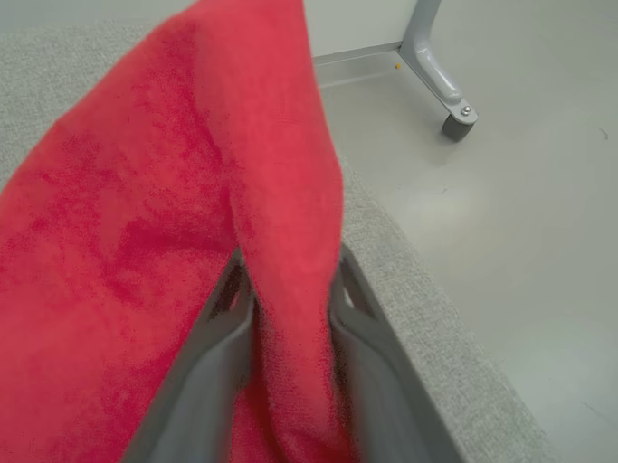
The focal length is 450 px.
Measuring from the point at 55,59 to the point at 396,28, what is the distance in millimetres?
688

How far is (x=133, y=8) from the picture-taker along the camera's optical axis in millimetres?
537

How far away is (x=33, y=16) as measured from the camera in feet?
1.58

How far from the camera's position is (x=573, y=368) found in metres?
0.51

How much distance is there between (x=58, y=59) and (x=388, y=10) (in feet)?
2.12

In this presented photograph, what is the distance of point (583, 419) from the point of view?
0.48 m

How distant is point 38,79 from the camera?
8.93 inches

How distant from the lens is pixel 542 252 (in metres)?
0.59

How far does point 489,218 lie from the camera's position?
0.61m

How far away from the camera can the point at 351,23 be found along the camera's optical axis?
739mm

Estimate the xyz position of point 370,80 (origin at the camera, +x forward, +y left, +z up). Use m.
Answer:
(0.764, -0.105, 0.258)

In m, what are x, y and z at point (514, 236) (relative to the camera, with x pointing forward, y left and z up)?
(0.603, -0.267, -0.006)

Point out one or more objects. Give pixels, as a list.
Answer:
- stand leg [433, 71]
- garment [58, 301]
